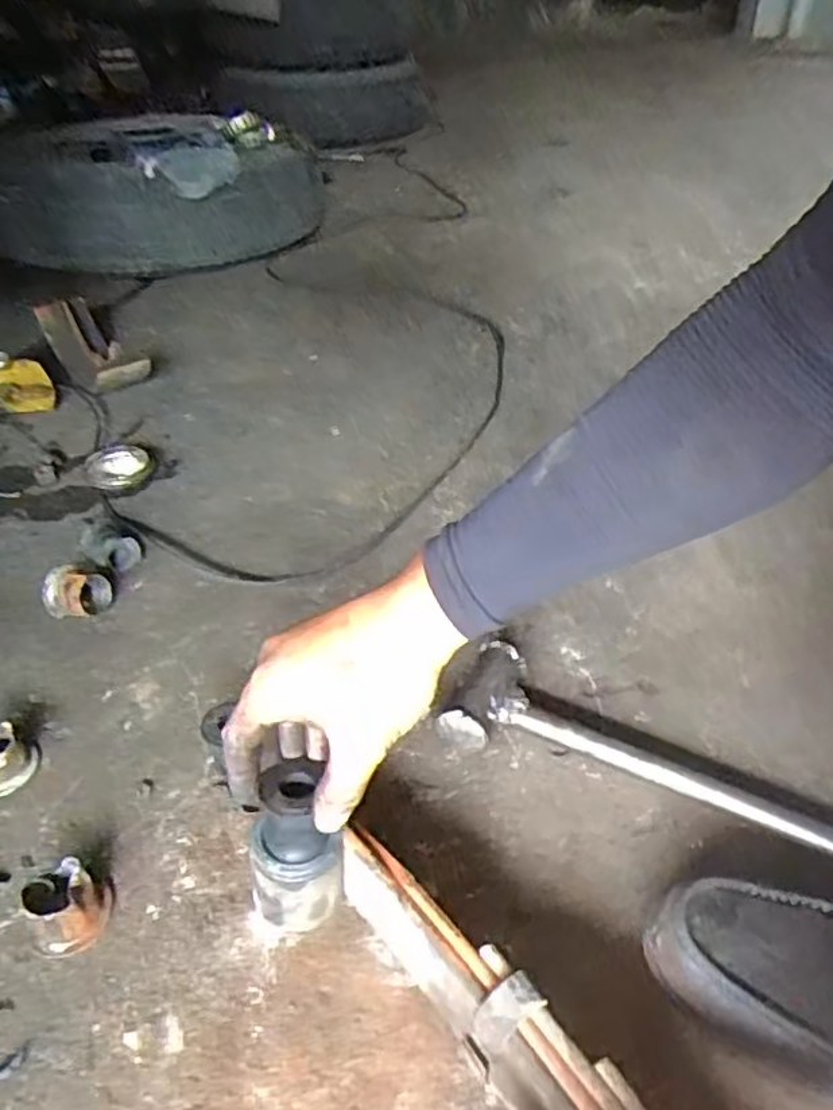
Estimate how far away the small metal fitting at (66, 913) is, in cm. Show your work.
Opposite edges: (31, 933), (109, 884)
Real size ≈ 6.0 cm
Size in the image = √((109 − 31)² + (933 − 884)²) = 92 px
Focal length ≈ 770 px
Distance from the camera = focal length × real size ÷ size in the image = 770 × 6.0 ÷ 92 = 50.2 cm
